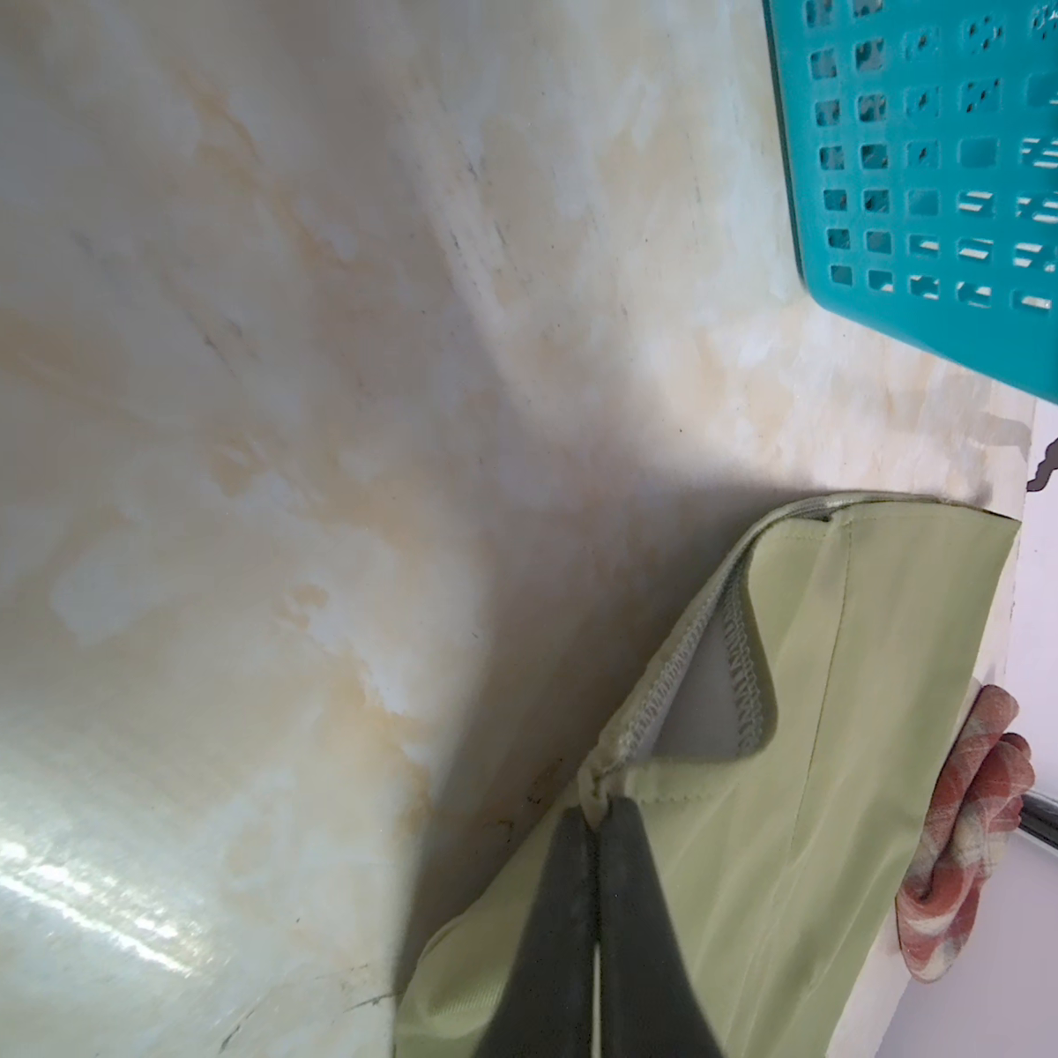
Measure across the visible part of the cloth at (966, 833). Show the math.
Actual size ≈ 28.9 cm
Edges: (916, 979), (1014, 699)
Apparent size = √((1014 - 916)² + (979 - 699)²) = 297 px
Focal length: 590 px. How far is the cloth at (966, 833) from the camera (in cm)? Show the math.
Distance = focal length · actual size / apparent size = 590 · 28.9 / 297 = 57.4 cm
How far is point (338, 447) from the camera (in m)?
0.111
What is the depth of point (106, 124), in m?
0.081
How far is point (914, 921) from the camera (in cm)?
53.1
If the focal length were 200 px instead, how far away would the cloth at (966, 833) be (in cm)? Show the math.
Distance = focal length · actual size / apparent size = 200 · 28.9 / 297 = 19.5 cm
